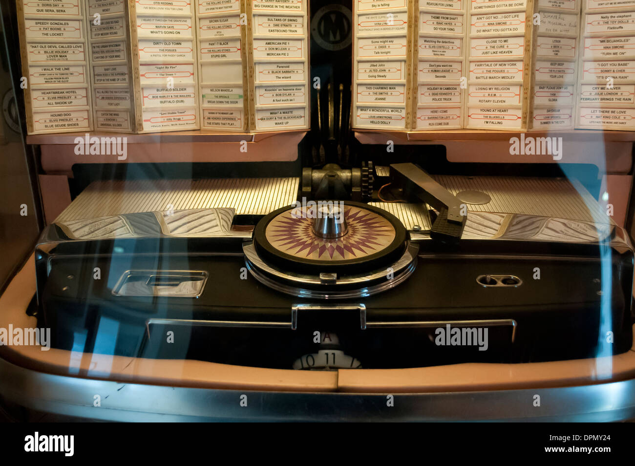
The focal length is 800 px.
Quick one: the metal bracket seen at (x=327, y=308) or the black turntable platter, which is bigger? Tell me briefly.
Answer: The black turntable platter, by longest dimension.
Can you estimate how long the chrome trim seen at (x=331, y=293) is in centimetres? Tell me briefly.
Answer: About 17.3 cm.
Tell me how far into the scene the chrome trim seen at (x=331, y=293) sits, measured from the camera. Answer in centimetres. Answer in a sentence.
Answer: The chrome trim seen at (x=331, y=293) sits about 84.9 cm away.
